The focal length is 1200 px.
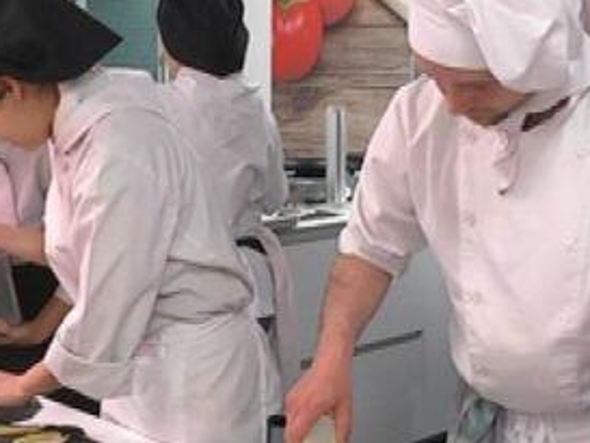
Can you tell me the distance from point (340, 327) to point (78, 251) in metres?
0.48

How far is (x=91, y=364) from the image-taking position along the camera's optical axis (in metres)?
2.11

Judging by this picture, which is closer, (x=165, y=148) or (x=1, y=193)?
(x=165, y=148)

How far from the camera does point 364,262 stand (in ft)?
6.99

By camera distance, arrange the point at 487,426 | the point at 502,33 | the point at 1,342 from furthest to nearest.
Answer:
the point at 1,342 → the point at 487,426 → the point at 502,33

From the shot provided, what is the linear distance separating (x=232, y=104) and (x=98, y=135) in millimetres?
1884

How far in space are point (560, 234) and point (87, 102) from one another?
861mm

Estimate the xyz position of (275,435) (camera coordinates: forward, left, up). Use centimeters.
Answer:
(408, 7, -73)

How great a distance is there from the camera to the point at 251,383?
2322 millimetres

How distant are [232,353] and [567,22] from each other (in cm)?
94

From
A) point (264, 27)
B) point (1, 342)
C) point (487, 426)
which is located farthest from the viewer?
point (264, 27)

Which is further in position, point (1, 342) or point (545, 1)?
point (1, 342)

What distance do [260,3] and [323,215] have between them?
14.8 feet

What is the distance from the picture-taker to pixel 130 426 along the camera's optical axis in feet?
7.45

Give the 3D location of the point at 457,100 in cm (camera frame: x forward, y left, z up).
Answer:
(174, -24, 18)

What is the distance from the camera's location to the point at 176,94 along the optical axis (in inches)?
156

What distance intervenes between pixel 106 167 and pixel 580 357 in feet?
2.78

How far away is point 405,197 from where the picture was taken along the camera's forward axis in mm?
2084

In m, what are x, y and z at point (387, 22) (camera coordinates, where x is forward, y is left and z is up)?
(7.97, -0.62, 1.31)

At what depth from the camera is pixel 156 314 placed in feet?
7.32

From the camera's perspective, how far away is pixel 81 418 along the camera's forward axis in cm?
227

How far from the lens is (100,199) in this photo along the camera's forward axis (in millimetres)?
2058

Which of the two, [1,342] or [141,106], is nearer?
[141,106]
